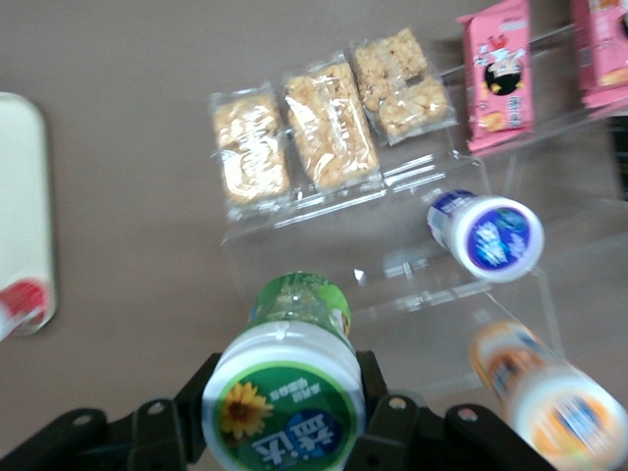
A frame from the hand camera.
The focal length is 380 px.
### What's the camera's distance to pixel [201, 233]? No need to be exact. Reply in plain English.
The camera is 43 centimeters from pixel [201, 233].

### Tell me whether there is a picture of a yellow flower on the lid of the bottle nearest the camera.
Yes, its green lid label shows a yellow flower.

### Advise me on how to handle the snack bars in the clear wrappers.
Grip them gently and lift them by the wrapper, since they look crumbly and could break if squeezed.

### Does the green gum seen at [282, 381] sit beyond the 6 centimeters mark from the camera? Answer yes or no.
yes

### Depth of pixel [470, 233] from the viewer? No need to be exact. Reply in plain English.
It's roughly 25 centimeters from the lens.

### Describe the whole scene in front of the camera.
Several packaged snacks and small plastic bottles sit on and around a clear plastic organizer on a grayish-brown surface. There are crispy-looking bars in clear wrappers, pink packets with a cartoon character, and bottles with white caps. A black gripper is at the bottom of the view, around a bottle with a green label, and part of a white object is at the left edge.

